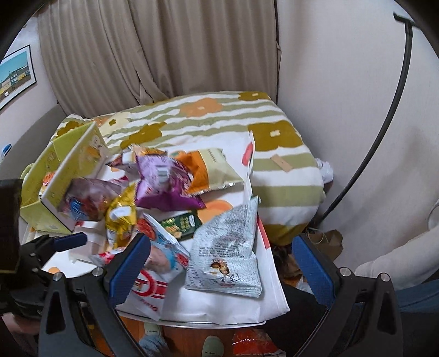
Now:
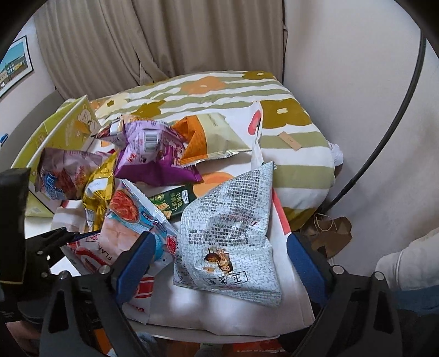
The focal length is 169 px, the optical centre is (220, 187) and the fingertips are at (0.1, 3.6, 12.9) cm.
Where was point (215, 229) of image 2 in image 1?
[217, 246]
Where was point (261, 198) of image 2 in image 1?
[248, 224]
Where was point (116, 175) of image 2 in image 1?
[137, 204]
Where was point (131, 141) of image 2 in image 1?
[146, 176]
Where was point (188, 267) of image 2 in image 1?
[198, 272]
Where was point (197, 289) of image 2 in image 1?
[203, 290]
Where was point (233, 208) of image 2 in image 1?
[229, 232]
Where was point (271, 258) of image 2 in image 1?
[255, 265]
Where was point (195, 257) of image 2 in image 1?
[204, 265]
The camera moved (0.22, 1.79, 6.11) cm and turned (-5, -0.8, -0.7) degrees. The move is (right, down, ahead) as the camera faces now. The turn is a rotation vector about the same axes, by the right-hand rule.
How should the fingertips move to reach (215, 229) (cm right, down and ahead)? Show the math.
In image 1: (217, 246)
Lens distortion: small
With the camera's turn undone = (217, 246) rotated by (5, 0.8, 0.7) degrees = (219, 230)
Parallax in x = 219 - 215 = 4 px, too small to triangulate
Estimated depth ≈ 12.0 cm
Right of the camera = (x - centre x) * depth / focal length = (215 - 220) * 12.0 / 169 = -0.4 cm
Down from the camera = (y - centre y) * depth / focal length = (229 - 187) * 12.0 / 169 = 3.0 cm
Offset = (right, down, depth) - fingertips = (-0.4, 3.0, 12.0) - (0.1, 3.6, 12.9) = (-0.5, -0.6, -0.9) cm
If I closed now, would that point be between the fingertips? yes
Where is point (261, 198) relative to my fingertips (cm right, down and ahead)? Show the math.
In image 1: (248, 224)
Lens distortion: small
With the camera's turn undone = (248, 224) rotated by (5, 0.8, 0.7) degrees = (250, 209)
Parallax in x = 250 - 261 = -11 px
Pixels from centre = 250 - 220 = 30 px
Depth = (focal length * move right - pixels from centre * move ahead) / parallax = (169 * 0.22 - 30 * 6.11) / (-11) = (37.18 - 183.3) / (-11) = -146.12 / (-11) = 13.3 cm
Right of the camera = (x - centre x) * depth / focal length = (261 - 220) * 13.3 / 169 = 3.2 cm
Down from the camera = (y - centre y) * depth / focal length = (198 - 187) * 13.3 / 169 = 0.9 cm
Offset = (right, down, depth) - fingertips = (3.2, 0.9, 13.3) - (0.1, 3.6, 12.9) = (3.1, -2.7, 0.4) cm
If I closed now, would that point be between the fingertips? no
